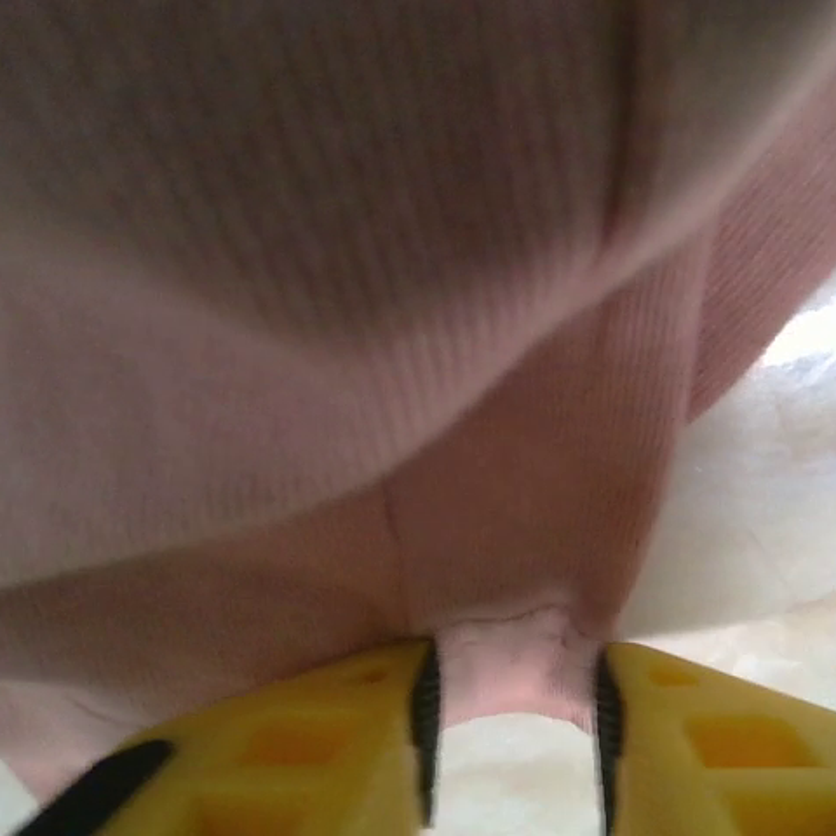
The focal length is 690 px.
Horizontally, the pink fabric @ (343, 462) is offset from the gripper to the left.
